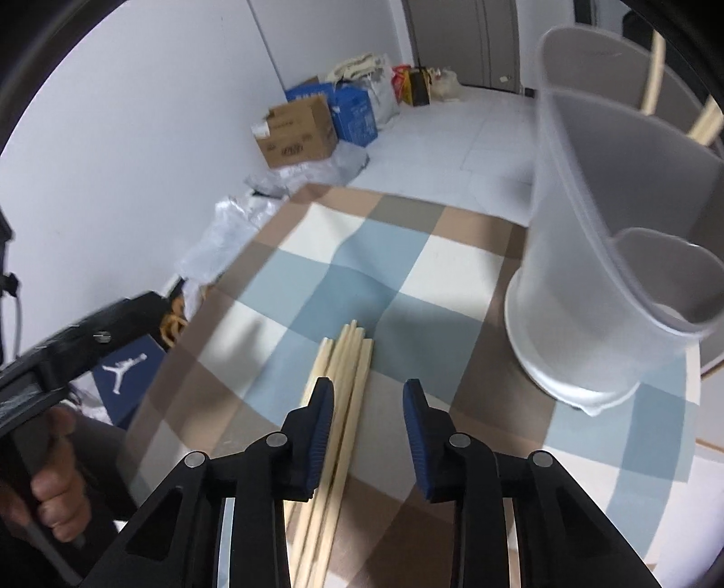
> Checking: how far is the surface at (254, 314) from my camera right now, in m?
0.211m.
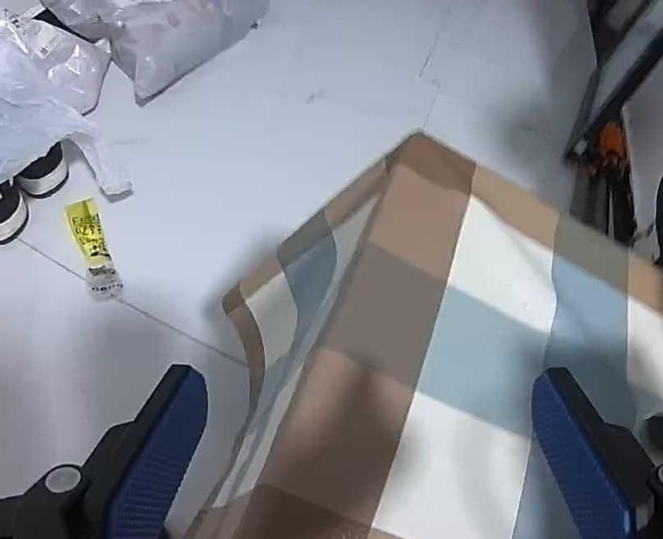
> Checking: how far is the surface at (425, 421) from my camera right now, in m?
0.206m.
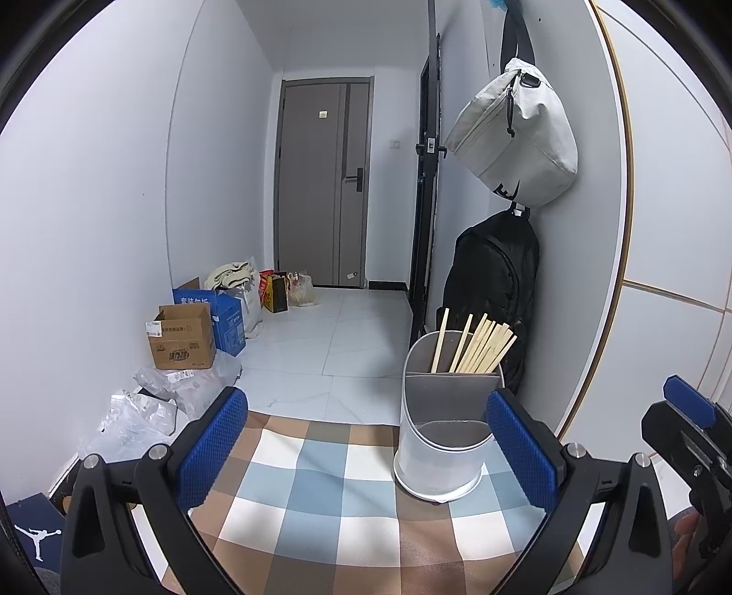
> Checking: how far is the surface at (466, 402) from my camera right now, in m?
0.295m.
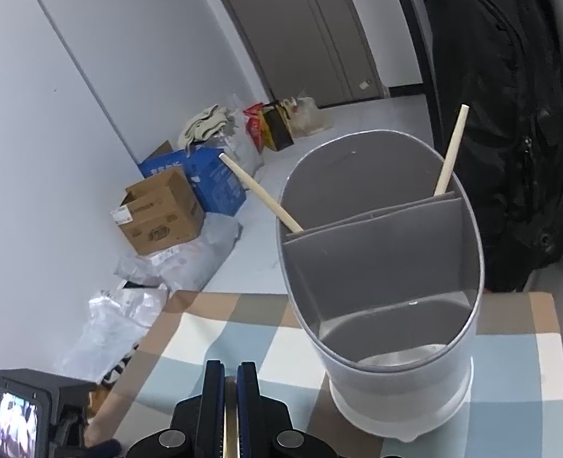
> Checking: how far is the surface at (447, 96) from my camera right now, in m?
0.409m.
